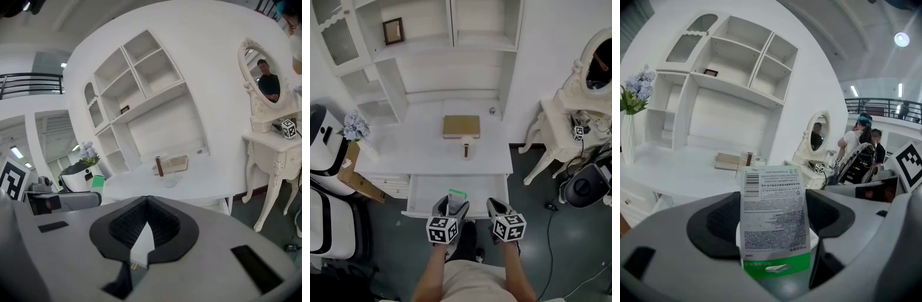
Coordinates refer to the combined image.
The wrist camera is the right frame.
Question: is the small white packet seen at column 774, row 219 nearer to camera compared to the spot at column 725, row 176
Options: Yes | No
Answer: Yes

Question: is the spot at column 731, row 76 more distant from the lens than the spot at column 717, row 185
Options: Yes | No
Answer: Yes

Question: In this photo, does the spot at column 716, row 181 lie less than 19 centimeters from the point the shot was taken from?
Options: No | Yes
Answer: No

